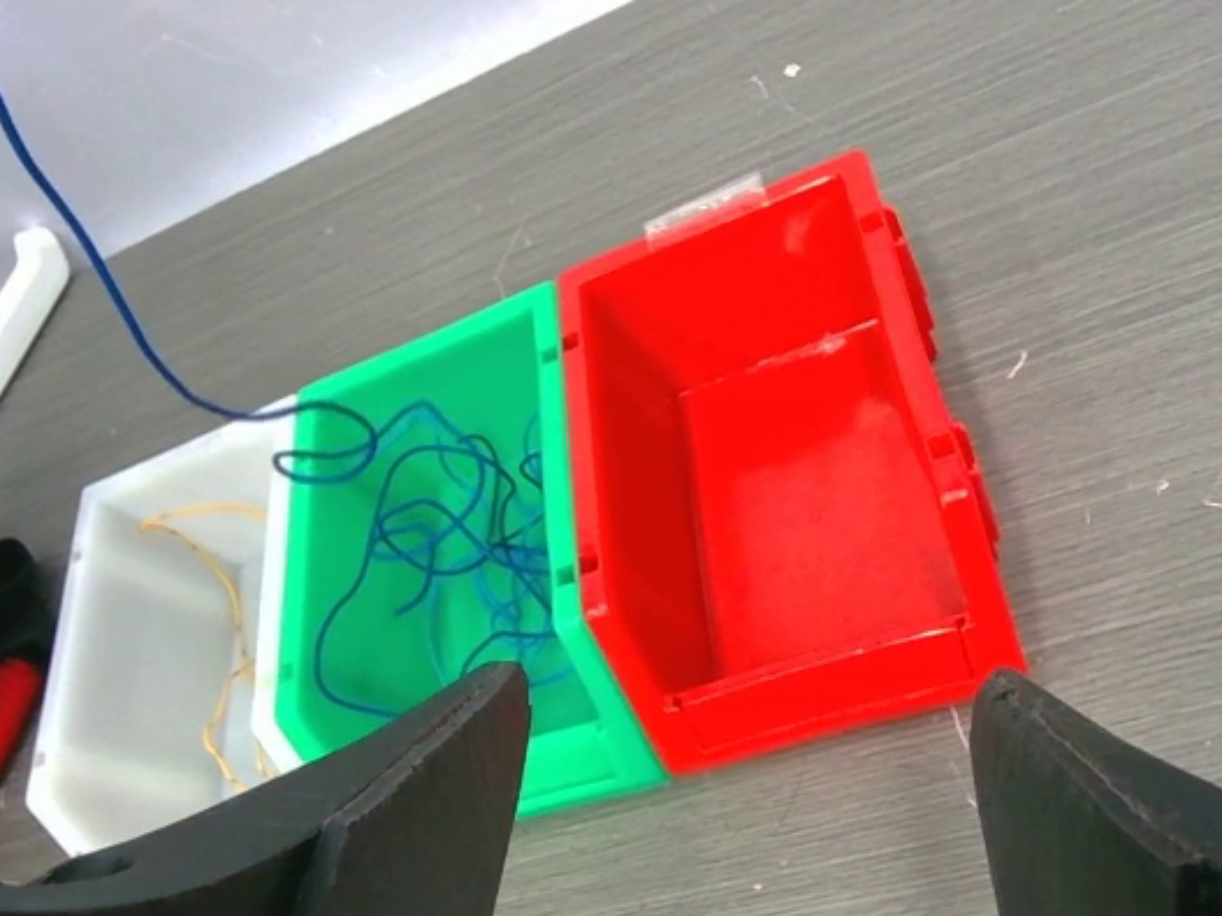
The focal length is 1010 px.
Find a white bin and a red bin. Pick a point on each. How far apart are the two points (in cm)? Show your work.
White bin: at (142, 659), depth: about 42.4 cm
Red bin: at (798, 615), depth: about 36.5 cm
Gap in the image plane: about 27.8 cm
Depth gap = 42.4 - 36.5 = 5.9 cm
Total distance = sqrt(gap in the image plane^2 + depth gap^2) = sqrt(27.8^2 + 5.9^2) = 28.4 cm
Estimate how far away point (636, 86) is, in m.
0.519
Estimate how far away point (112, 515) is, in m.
0.431
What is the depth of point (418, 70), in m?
0.590
